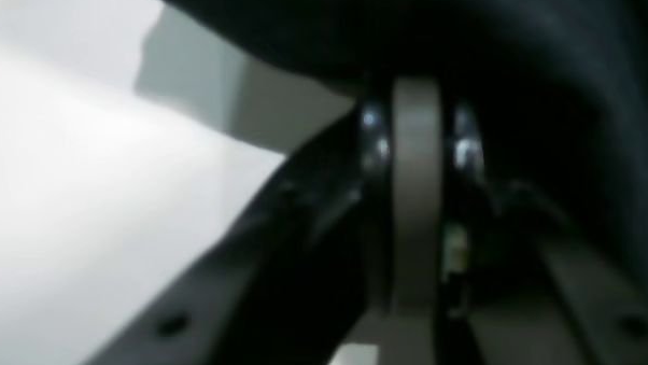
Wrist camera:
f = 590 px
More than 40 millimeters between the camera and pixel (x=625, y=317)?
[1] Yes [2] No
1

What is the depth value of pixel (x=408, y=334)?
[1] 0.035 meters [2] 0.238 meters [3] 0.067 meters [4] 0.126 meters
4

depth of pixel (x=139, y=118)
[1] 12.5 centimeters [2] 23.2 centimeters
1

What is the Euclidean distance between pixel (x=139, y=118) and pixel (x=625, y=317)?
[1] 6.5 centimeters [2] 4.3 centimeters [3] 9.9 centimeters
3

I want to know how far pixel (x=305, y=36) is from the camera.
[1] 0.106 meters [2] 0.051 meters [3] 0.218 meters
1

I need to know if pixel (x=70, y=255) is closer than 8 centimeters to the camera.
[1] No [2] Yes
1

